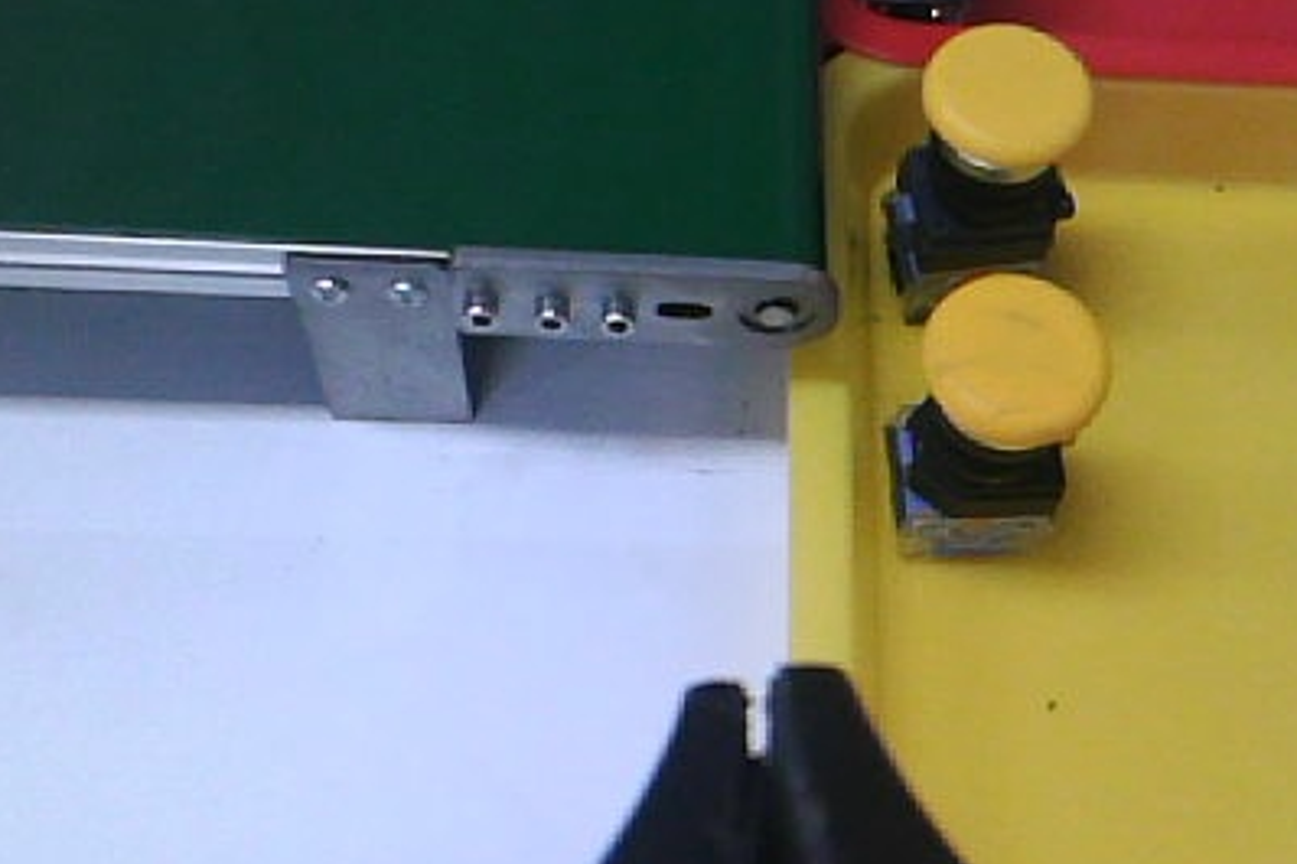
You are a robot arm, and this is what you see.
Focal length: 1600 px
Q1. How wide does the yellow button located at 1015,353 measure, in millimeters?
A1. 37 millimeters.

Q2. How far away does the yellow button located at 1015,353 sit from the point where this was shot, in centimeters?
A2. 31.7 centimeters.

